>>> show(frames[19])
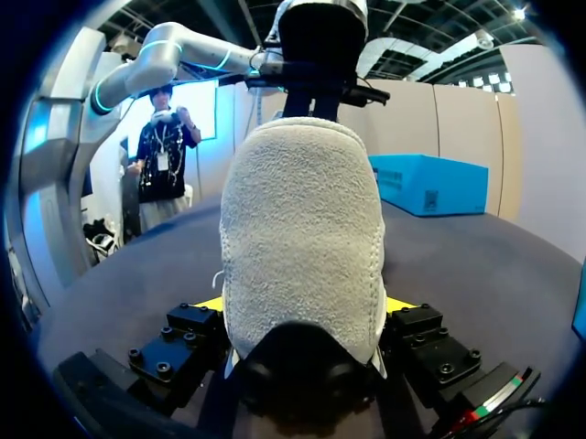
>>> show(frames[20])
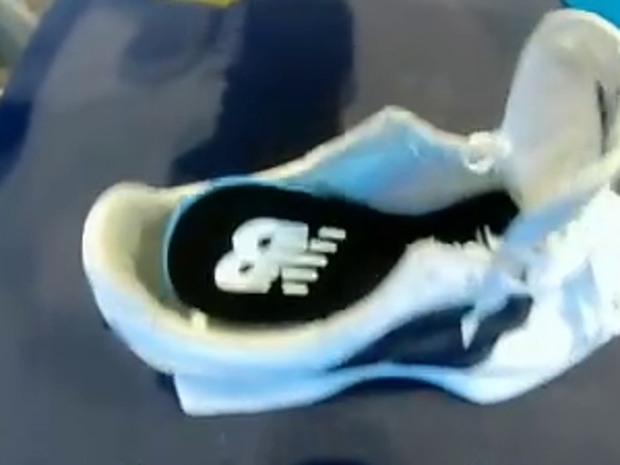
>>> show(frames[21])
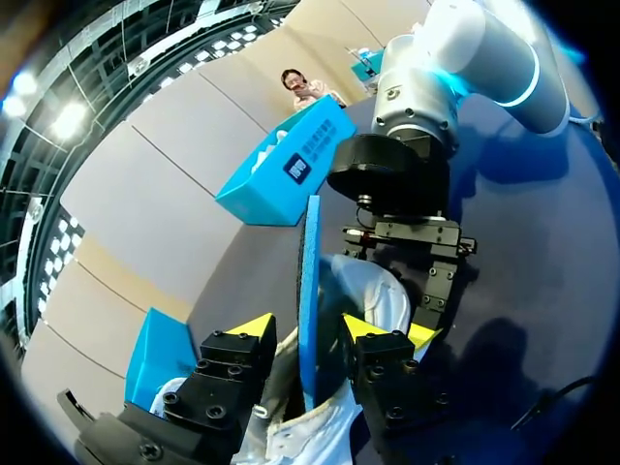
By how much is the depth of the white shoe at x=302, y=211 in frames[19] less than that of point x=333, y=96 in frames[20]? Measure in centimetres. 24.9 centimetres
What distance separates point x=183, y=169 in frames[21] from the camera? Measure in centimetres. 127.4 centimetres
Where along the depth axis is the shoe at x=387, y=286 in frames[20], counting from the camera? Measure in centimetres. 13.0 centimetres
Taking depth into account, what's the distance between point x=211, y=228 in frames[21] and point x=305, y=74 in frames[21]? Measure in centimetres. 213.0 centimetres
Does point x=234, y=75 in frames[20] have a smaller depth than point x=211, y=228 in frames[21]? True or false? true
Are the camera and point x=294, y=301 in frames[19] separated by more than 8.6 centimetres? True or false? false
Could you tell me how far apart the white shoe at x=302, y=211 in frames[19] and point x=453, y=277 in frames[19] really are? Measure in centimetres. 20.4 centimetres
